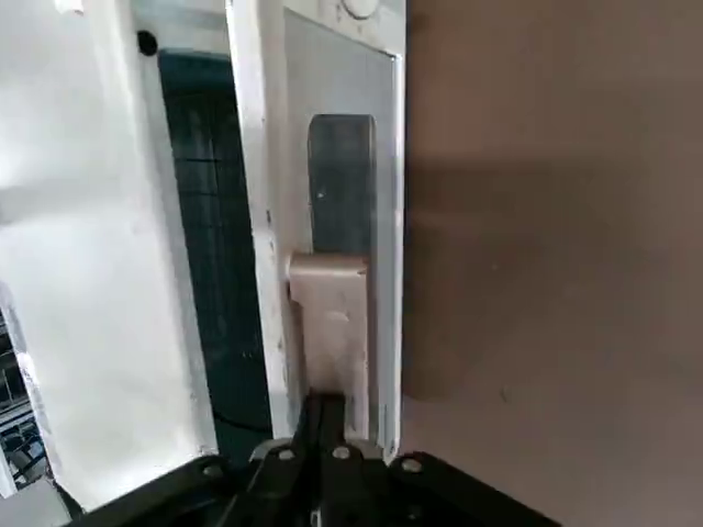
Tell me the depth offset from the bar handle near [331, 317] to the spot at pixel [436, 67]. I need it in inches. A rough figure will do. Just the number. 5
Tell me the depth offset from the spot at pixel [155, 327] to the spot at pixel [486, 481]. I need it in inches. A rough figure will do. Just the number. 7
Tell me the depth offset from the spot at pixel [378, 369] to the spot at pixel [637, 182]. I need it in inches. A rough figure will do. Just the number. -3
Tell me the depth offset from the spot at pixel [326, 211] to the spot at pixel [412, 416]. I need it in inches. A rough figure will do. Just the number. 4
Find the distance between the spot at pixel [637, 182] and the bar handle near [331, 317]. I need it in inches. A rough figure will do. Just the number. 7
